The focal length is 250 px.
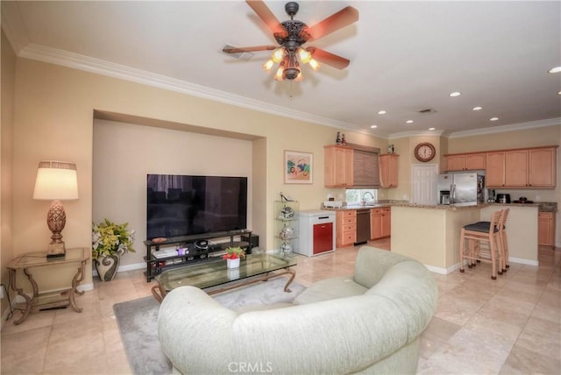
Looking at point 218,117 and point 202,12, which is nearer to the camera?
point 202,12

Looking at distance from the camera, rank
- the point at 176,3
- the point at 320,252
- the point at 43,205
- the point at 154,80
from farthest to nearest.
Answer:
the point at 320,252 > the point at 154,80 > the point at 43,205 > the point at 176,3

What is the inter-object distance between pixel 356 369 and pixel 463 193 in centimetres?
654

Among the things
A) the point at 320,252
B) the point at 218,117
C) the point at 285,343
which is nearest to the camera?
the point at 285,343

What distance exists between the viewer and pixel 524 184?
5773 millimetres

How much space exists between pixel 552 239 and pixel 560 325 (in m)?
4.40

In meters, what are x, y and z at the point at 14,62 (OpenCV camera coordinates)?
(-2.76, -1.30, 2.64)

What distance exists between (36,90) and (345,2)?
3324mm

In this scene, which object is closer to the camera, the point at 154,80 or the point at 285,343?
the point at 285,343

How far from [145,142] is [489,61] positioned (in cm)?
472

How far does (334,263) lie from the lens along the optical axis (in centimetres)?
434

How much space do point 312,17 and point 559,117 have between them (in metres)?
6.41

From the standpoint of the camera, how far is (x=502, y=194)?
630cm

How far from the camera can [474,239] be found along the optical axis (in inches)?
159

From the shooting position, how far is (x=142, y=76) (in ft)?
11.1

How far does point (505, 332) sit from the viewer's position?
229 centimetres

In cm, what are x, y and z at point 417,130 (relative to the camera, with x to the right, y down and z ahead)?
(362, -149, 671)

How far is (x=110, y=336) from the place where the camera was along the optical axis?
219 cm

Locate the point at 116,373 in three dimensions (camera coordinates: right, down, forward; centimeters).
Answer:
(-115, 130, 178)

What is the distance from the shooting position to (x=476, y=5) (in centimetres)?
209

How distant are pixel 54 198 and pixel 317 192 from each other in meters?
4.36

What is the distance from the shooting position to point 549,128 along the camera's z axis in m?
5.63

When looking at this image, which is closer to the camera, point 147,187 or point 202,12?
point 202,12
